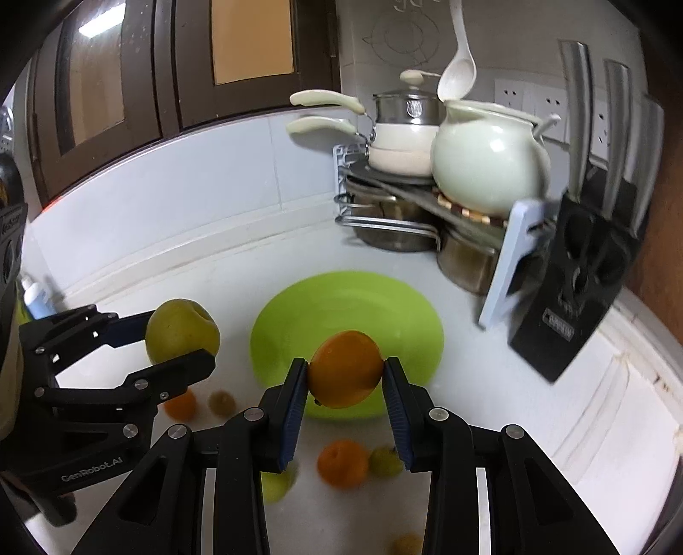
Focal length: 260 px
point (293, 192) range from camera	512 mm
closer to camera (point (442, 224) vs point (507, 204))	point (507, 204)
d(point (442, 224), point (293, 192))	309 mm
